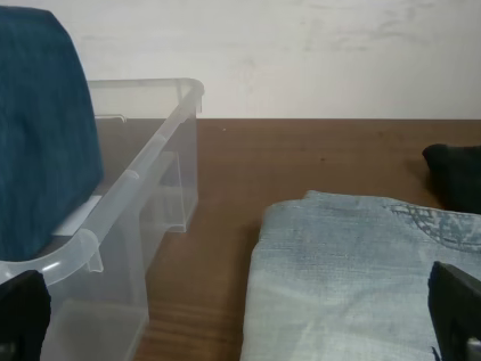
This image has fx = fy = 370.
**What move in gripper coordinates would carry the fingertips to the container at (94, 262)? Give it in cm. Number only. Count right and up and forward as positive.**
-6.9, -6.2, 8.1

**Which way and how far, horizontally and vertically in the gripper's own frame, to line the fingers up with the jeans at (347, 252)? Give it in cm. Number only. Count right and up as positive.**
9.0, -10.7

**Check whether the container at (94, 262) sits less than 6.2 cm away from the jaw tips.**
no

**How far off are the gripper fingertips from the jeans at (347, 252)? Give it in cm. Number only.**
20.2

